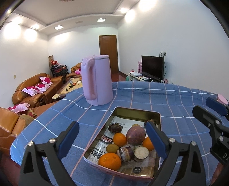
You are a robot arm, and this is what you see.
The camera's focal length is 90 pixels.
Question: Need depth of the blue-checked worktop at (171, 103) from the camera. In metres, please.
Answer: 0.35 meters

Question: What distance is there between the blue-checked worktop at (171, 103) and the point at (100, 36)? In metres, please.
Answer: 4.39 meters

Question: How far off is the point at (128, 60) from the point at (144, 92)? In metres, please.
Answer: 3.15 meters

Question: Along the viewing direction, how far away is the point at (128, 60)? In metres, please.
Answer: 3.19 meters

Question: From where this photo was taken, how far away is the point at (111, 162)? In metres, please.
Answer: 0.13 meters

